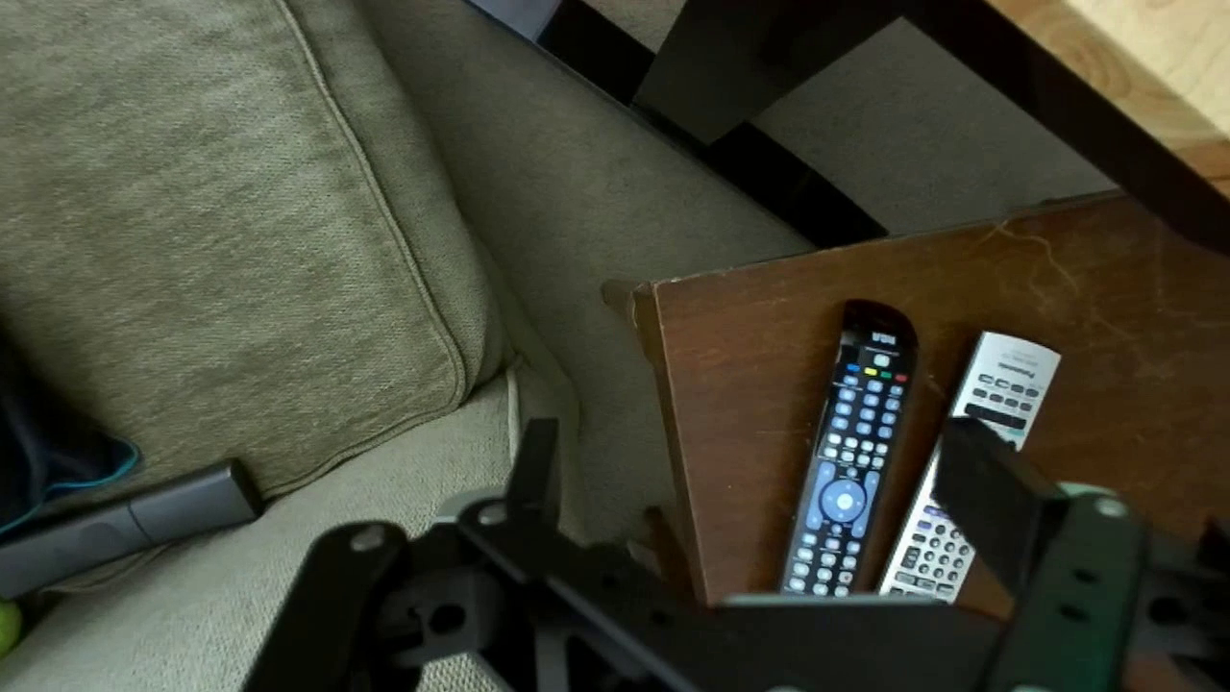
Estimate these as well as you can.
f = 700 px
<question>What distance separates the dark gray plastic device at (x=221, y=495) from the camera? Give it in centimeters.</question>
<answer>54.0</answer>
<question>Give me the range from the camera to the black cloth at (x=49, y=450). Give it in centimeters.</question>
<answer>47.9</answer>
